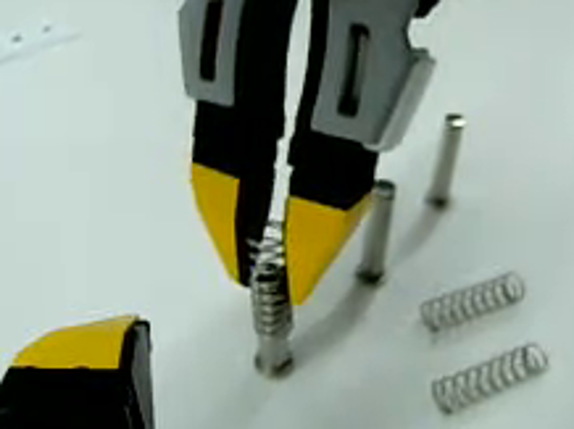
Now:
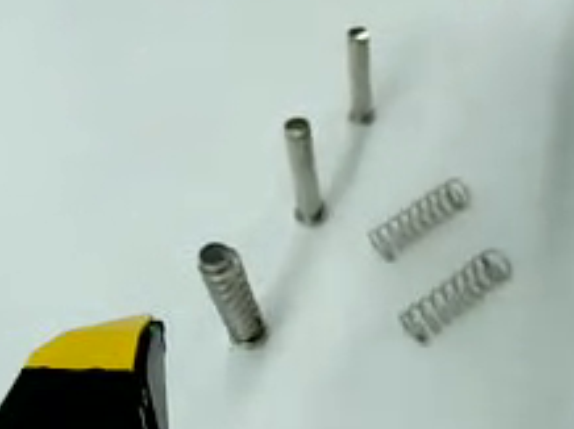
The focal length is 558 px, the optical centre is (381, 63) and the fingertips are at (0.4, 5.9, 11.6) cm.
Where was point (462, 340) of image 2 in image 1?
[487, 421]
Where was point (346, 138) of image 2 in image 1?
[419, 213]
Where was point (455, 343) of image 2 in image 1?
[480, 422]
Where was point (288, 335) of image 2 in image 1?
[320, 377]
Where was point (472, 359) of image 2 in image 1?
out of view
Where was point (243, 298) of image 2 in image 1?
[283, 327]
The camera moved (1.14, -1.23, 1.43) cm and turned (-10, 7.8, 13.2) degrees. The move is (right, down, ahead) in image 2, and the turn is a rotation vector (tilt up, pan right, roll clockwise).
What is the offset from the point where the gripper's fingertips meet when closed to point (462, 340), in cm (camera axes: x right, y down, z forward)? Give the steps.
Same point in image 1: (487, 421)
Lens distortion: too large to triangulate
Estimated depth ≈ 20.8 cm
Right of the camera ≈ 3.3 cm
Down from the camera ≈ 11.4 cm
Offset = (right, down, depth) - fingertips = (3.3, 11.4, 20.8) - (0.4, 5.9, 11.6) = (2.9, 5.5, 9.2) cm
Would the fingertips close on that exact spot? no
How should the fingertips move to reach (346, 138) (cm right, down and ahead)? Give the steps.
Same point in image 1: (419, 213)
Lens distortion: too large to triangulate
Estimated depth ≈ 31.2 cm
Right of the camera = (x - centre x) * depth / focal length = (346 - 381) * 31.2 / 558 = -2.0 cm
Down from the camera = (y - centre y) * depth / focal length = (138 - 63) * 31.2 / 558 = 4.2 cm
Offset = (right, down, depth) - fingertips = (-2.0, 4.2, 31.2) - (0.4, 5.9, 11.6) = (-2.4, -1.7, 19.6) cm
Would the fingertips close on that exact spot? no
